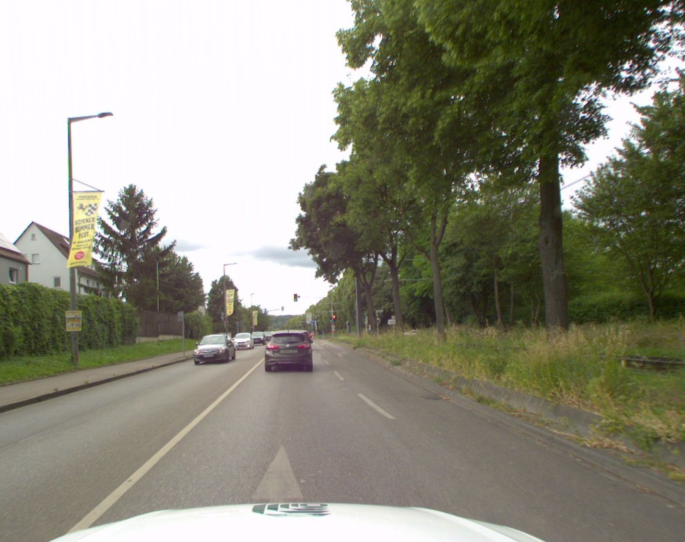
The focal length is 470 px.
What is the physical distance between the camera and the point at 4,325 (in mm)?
16134

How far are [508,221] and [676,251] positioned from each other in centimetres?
1685

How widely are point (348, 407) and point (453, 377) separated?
3.78 m

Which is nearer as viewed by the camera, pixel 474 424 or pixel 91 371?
pixel 474 424

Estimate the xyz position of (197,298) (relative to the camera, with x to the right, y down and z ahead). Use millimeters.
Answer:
(-18106, 3318, 55212)

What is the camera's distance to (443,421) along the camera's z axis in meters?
7.53

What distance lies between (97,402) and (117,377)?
252 inches

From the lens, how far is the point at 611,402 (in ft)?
22.7

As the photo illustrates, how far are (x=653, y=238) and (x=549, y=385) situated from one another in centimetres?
2155

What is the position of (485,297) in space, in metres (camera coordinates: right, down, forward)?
(12.81, 2.63, 45.20)

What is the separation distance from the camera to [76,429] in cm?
713

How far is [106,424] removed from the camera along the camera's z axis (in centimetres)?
743

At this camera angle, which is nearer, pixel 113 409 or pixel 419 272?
pixel 113 409

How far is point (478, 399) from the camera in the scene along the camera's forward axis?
905cm

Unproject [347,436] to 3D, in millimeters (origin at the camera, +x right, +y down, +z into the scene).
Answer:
(36, 2328, 6473)

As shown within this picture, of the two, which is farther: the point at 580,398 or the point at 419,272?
the point at 419,272

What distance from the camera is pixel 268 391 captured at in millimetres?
11055

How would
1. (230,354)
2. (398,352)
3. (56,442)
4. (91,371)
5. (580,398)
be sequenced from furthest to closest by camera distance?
(230,354)
(398,352)
(91,371)
(580,398)
(56,442)

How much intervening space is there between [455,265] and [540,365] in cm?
3645

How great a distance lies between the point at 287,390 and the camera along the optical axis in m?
11.1

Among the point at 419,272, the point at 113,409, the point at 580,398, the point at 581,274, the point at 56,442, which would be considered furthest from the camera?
the point at 419,272

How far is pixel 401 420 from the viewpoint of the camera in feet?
24.7

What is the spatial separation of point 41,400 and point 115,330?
656 inches
